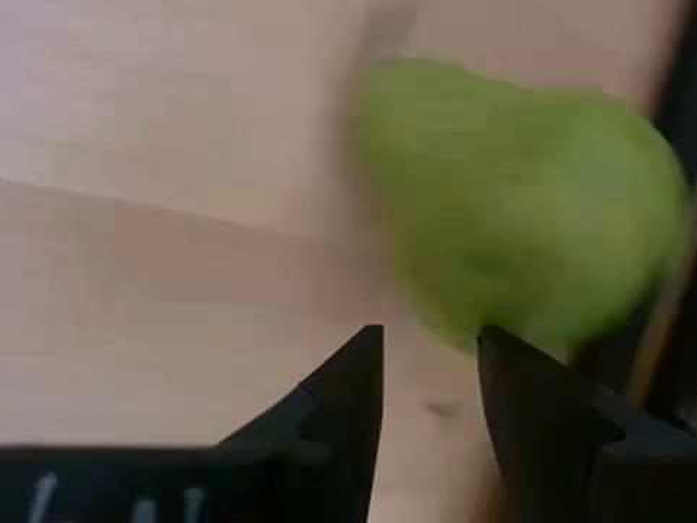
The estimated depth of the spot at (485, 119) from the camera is 0.114 m.
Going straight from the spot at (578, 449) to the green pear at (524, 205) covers 0.053 m.
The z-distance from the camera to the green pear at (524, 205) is 0.097 m.
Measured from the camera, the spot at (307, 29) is 0.137 m away.
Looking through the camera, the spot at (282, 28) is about 0.135 m away.
